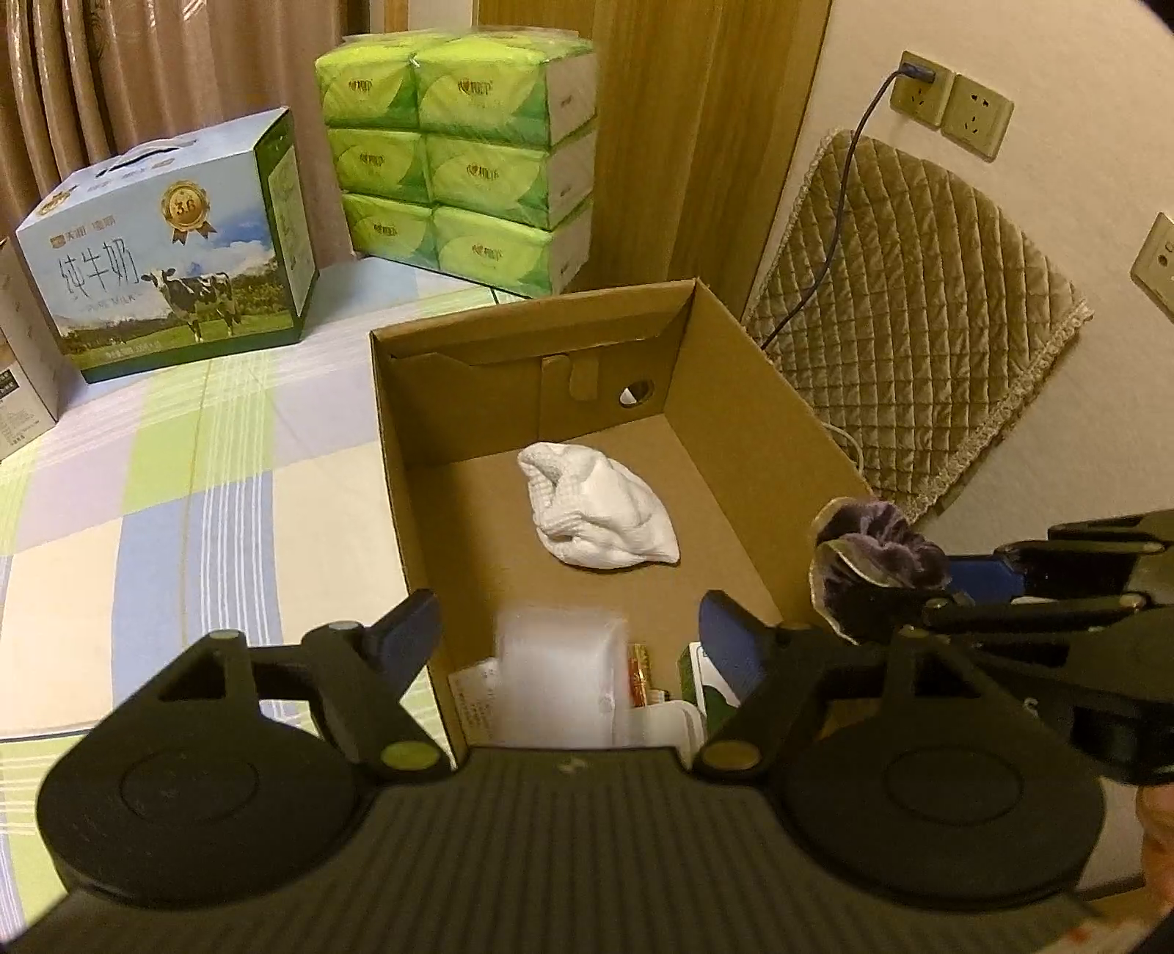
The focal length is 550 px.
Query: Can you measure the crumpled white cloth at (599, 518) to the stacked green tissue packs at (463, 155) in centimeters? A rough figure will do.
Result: Around 34 centimetres
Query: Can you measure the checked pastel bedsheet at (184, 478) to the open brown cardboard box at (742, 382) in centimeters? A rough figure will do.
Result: Around 42 centimetres
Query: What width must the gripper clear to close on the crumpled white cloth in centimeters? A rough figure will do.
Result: Around 8 centimetres
